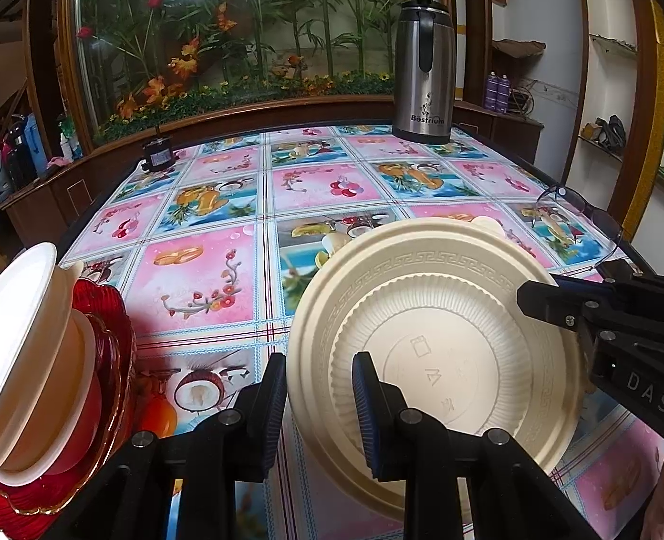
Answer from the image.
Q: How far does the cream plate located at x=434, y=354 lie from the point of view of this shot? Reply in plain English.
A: The distance between the lens and the cream plate located at x=434, y=354 is 0.159m.
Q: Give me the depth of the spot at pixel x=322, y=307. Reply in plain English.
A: The spot at pixel x=322, y=307 sits 0.130m from the camera.
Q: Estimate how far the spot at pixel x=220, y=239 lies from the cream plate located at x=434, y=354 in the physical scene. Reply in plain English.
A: The 3D distance between the cream plate located at x=434, y=354 and the spot at pixel x=220, y=239 comes to 0.225m.
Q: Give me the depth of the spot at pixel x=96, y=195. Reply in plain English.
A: Along the camera's viewing axis, the spot at pixel x=96, y=195 is 1.090m out.
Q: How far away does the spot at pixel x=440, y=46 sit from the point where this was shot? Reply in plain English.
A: Measured from the camera, the spot at pixel x=440, y=46 is 0.400m away.
